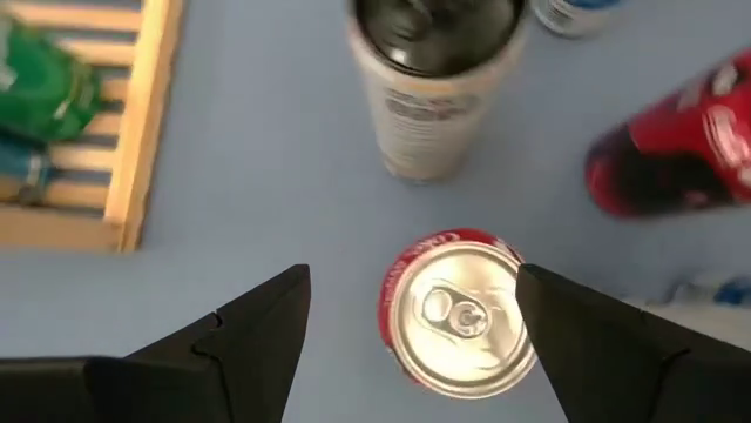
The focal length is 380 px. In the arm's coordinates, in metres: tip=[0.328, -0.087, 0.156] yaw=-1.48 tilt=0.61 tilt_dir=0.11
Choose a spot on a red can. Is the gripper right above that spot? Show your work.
Red can: pixel (457, 311)
Spot straight below the gripper: (409, 287)
Error right in the image ≈ 0.015 m
Error up in the image ≈ -0.008 m
Image right, in the arm's axes = (cos(yaw), sin(yaw)) = (cos(-1.48), sin(-1.48)) = (0.091, -0.996)
Image up, in the arm's axes = (-sin(yaw), cos(yaw)) = (0.996, 0.091)
Move = error right * image right + error up * image up = 0.015 * (0.091, -0.996) + (-0.008) * (0.996, 0.091) = (-0.007, -0.016) m
Target = tip + move = (0.328, -0.087) + (-0.007, -0.016) = (0.321, -0.103) m
Length of the move = sqrt((-0.007)^2 + (-0.016)^2) = 0.017 m
Lined up (within 0.02 m)? 0.017 < 0.02, so yes
